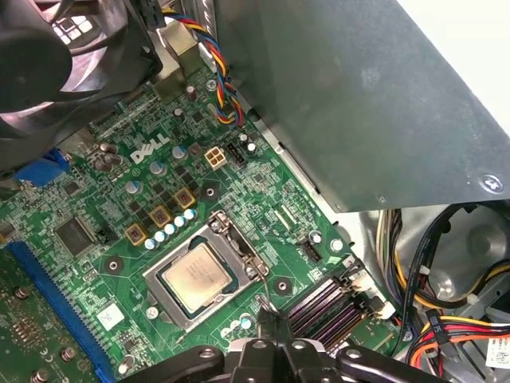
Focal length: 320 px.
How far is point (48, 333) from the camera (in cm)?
16.4
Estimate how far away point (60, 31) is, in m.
0.144
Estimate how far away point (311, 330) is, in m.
0.193
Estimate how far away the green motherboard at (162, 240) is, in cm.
20.0
